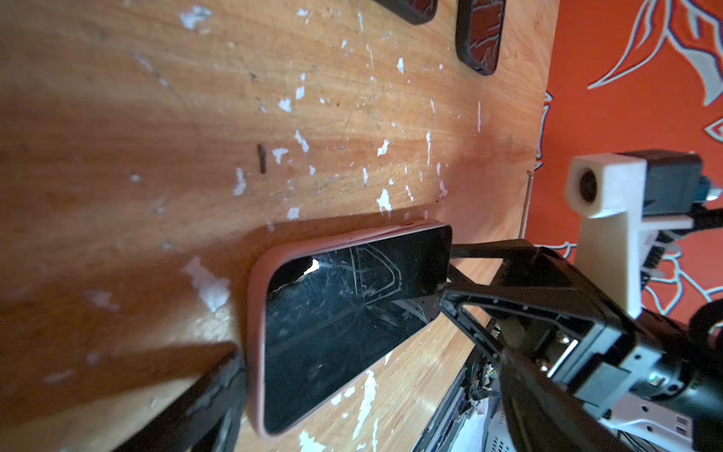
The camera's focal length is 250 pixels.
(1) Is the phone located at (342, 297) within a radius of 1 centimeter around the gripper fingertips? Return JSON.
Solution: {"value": false}
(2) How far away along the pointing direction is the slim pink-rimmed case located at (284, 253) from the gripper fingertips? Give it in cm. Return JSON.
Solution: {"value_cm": 1.8}
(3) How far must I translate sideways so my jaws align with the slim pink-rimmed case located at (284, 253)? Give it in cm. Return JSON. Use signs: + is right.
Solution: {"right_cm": -3.0}
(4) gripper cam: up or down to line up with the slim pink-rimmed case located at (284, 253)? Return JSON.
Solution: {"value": "up"}
